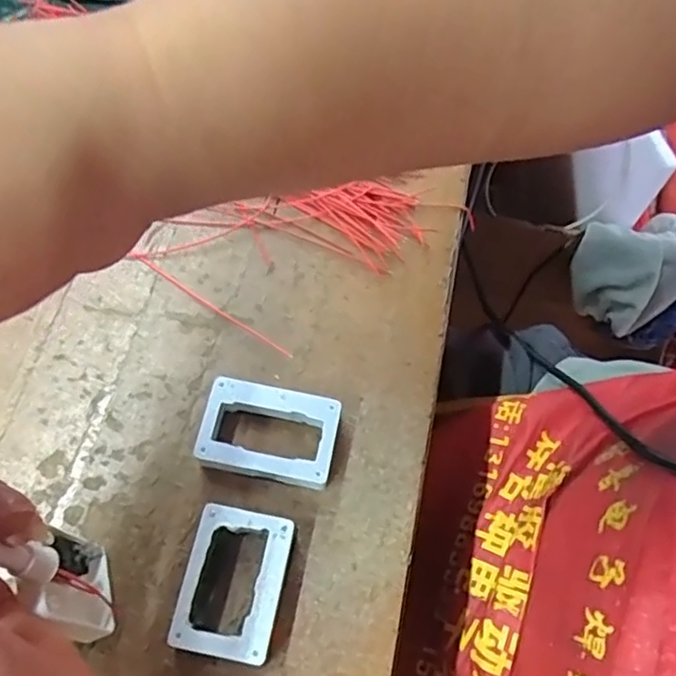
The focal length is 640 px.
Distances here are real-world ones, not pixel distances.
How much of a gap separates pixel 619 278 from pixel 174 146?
65.8 cm

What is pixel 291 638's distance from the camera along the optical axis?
10.50 inches

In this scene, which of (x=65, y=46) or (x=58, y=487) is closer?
(x=65, y=46)

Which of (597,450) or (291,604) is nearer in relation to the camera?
(291,604)

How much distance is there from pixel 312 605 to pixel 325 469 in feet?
0.19

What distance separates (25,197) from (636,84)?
189mm

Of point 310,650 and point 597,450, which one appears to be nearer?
point 310,650

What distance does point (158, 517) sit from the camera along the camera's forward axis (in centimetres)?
28.5

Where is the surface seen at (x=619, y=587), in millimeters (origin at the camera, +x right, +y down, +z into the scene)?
(124, 110, 282)

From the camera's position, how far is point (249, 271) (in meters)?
0.34

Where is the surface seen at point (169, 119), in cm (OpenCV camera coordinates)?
(-3.6, -4.7, 13.8)

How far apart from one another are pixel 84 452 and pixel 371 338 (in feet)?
0.48

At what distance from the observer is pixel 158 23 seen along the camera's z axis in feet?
0.45

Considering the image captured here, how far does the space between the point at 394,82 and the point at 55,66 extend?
0.08 meters

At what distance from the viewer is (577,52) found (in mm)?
188

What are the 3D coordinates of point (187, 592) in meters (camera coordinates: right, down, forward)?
(-0.061, 0.103, 0.259)

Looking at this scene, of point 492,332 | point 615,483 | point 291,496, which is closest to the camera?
point 291,496

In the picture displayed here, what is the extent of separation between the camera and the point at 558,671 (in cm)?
29.2

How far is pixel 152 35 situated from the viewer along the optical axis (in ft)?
0.45

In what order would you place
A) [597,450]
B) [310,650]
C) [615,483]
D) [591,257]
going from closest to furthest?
[310,650], [615,483], [597,450], [591,257]

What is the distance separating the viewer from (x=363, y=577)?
27.8 centimetres

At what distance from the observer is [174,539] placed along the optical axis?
282 millimetres

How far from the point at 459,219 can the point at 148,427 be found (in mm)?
200
